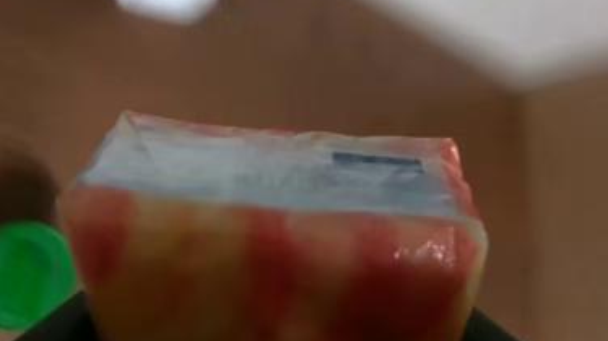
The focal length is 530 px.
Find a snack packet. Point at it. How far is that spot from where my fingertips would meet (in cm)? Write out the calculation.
Where the fingertips would meet: pixel (256, 305), depth ≈ 9.5 cm
Snack packet: pixel (278, 249), depth ≈ 6.4 cm
Forward = object depth - fingertip depth = 6.4 - 9.5 = -3.1 cm
Right of the fingertips ≈ 0.3 cm
Down from the fingertips ≈ -1.8 cm
Distance = √(forward² + right² + down²) = √((-3.1)² + 0.3² + (-1.8)²) = 3.6 cm
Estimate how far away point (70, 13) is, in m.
0.47
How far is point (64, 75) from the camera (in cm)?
45.5
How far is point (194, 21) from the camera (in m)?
0.55
